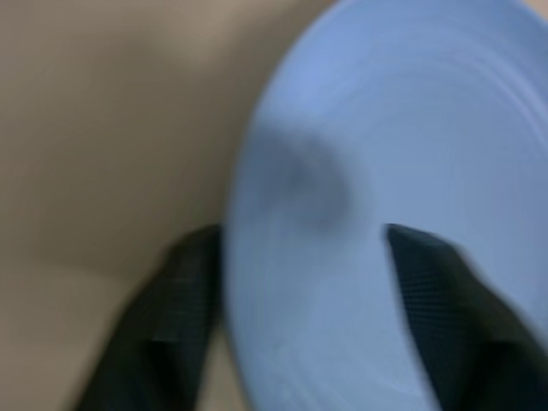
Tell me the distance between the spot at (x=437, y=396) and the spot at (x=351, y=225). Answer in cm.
I'd say 5.6cm.
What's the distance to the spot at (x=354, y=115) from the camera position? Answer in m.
The depth is 0.119m.
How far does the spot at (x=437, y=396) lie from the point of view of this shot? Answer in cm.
Depth: 7.6cm.
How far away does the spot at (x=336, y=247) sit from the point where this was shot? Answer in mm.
It's roughly 114mm from the lens.
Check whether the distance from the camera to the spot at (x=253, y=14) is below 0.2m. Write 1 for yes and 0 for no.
1
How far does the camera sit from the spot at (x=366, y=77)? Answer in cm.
About 12.1cm from the camera.
